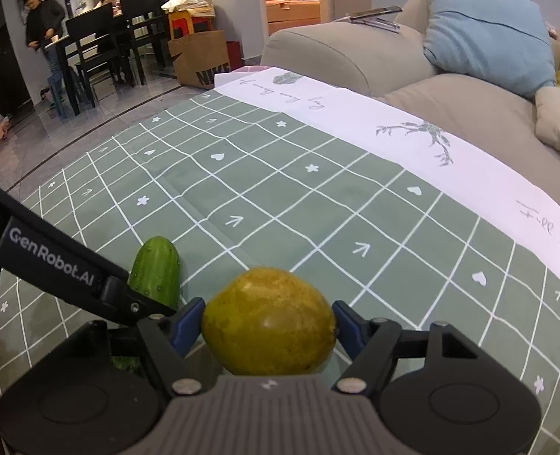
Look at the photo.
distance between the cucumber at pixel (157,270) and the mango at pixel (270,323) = 9.5 centimetres
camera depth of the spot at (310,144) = 31.5 centimetres
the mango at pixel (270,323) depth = 10.8 centimetres
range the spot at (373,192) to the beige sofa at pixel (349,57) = 38.7 centimetres
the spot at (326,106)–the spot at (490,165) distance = 25.2 centimetres
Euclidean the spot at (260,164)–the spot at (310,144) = 6.8 centimetres
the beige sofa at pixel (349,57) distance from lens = 47.9 centimetres
